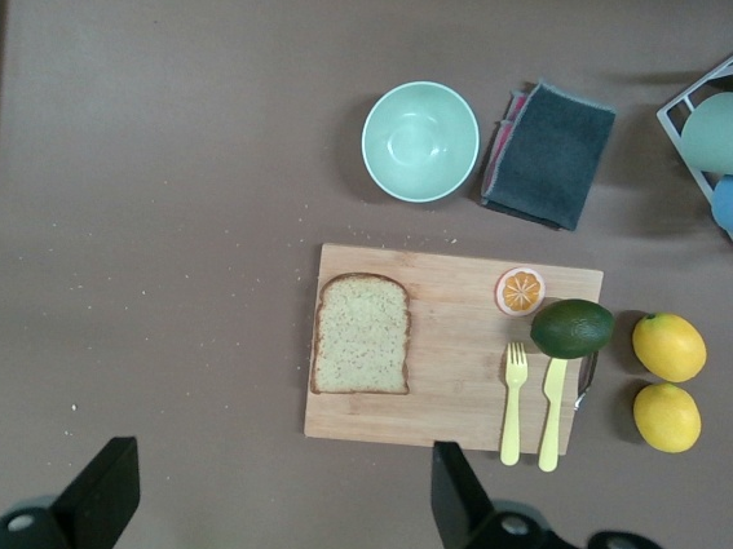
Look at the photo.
The side-to-side move that centers the gripper on the blue bowl at (420, 136) is 0.121 m right.
Along where the gripper points, the separation between its tips and the blue bowl at (420, 136) is 0.397 m.
Measured in the wrist cam image, the blue bowl at (420, 136)'s vertical distance from the end effector's aim line is 0.161 m up.
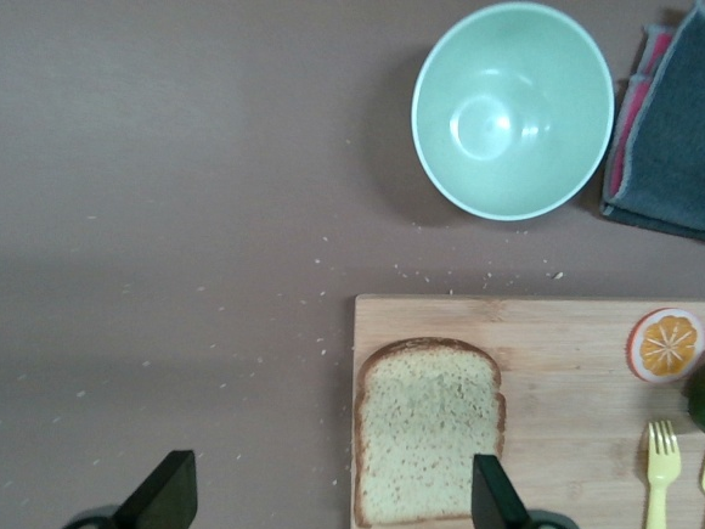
The side-to-side move that centers the gripper on the blue bowl at (513, 102) is 0.106 m right.
Along where the gripper points, the separation between its tips and the blue bowl at (513, 102) is 0.160 m.
Measured in the wrist cam image, the blue bowl at (513, 102)'s vertical distance from the end effector's aim line is 0.167 m up.
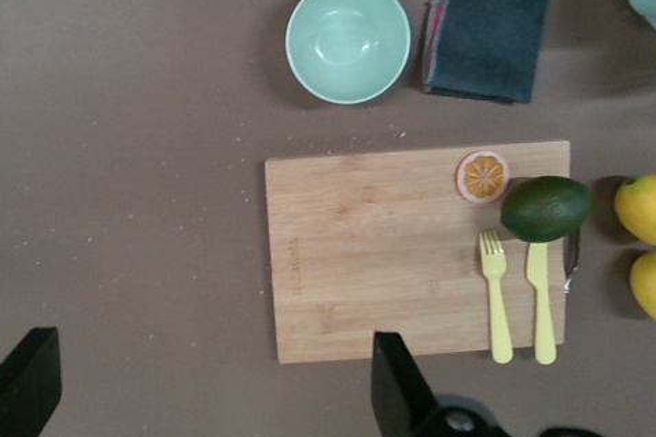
The side-to-side move that centers the gripper on the wooden cutting board at (372, 231) is 0.142 m right.
Along where the gripper points, the separation between its tips and the wooden cutting board at (372, 231) is 0.408 m.
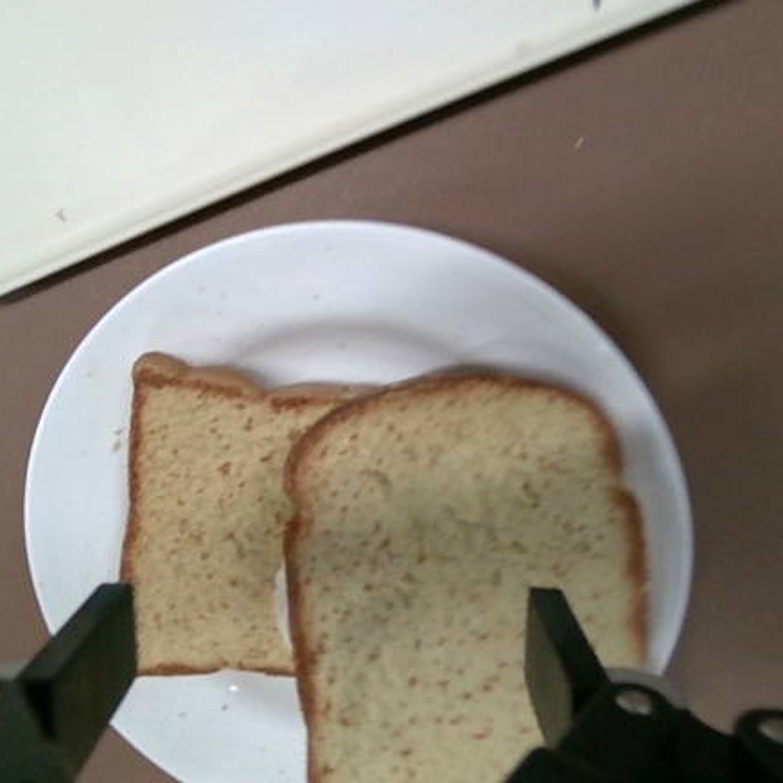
The side-to-side move that centers the gripper on the round plain white plate at (333, 299) is 0.005 m left.
Along where the gripper points, the separation between its tips and the round plain white plate at (333, 299) is 0.070 m.
